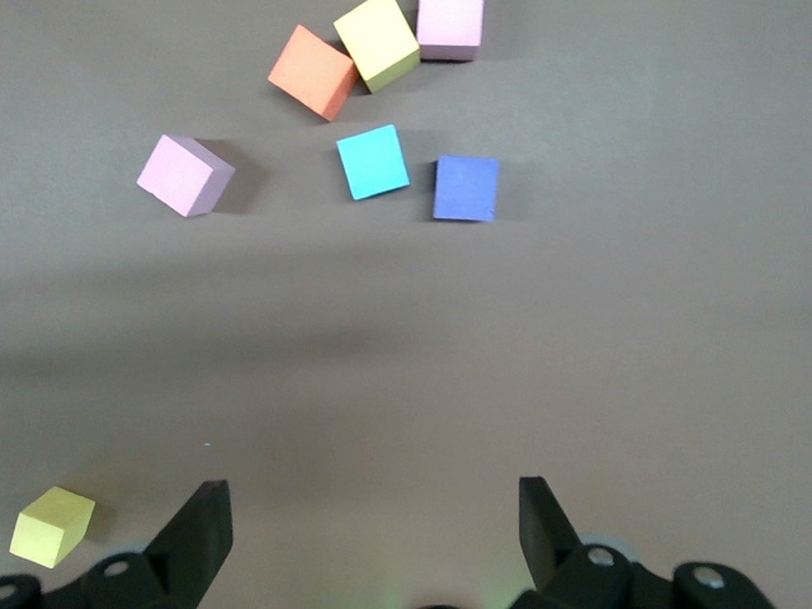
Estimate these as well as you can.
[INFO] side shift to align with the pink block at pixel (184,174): 21.3 centimetres left.
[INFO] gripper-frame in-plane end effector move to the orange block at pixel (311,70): 8.0 centimetres left, then 25.0 centimetres up.
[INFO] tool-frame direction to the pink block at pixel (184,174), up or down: Up.
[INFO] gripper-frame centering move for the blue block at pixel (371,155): 2.4 centimetres left, then 17.1 centimetres up.
